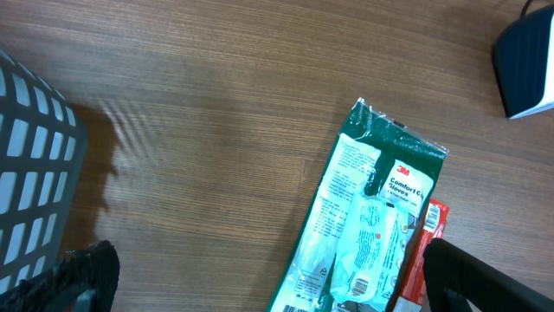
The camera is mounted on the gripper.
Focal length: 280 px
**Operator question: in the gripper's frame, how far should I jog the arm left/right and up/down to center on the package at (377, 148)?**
The in-plane displacement from the gripper axis to the package at (377, 148) amounts to 0.117 m right and 0.063 m down.

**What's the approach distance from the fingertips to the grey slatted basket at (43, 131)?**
Something like 0.120 m.

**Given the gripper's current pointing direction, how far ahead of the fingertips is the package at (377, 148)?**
Estimated 0.227 m.

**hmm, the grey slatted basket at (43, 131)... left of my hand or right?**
My answer: left.

